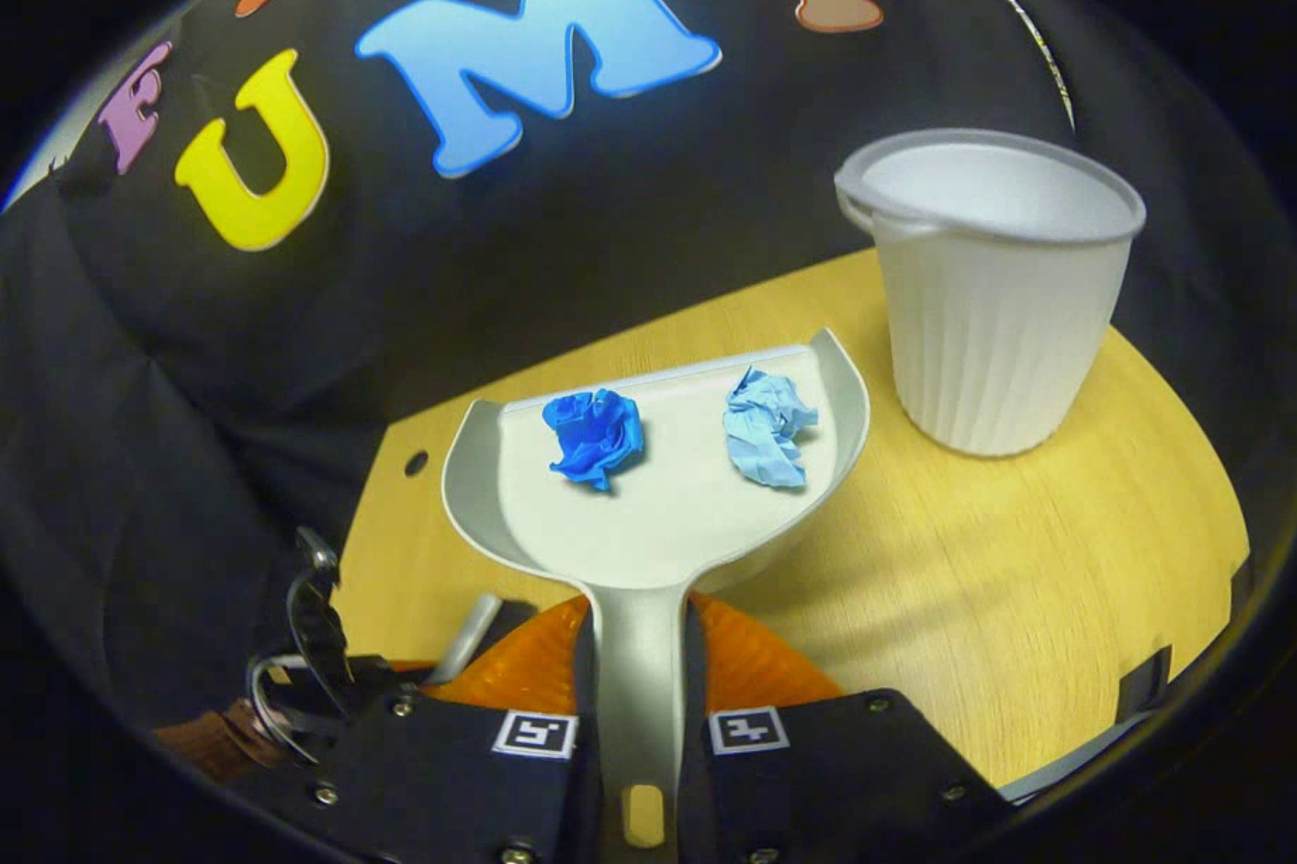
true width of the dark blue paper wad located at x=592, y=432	0.037 m
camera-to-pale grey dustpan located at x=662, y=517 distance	0.187 m
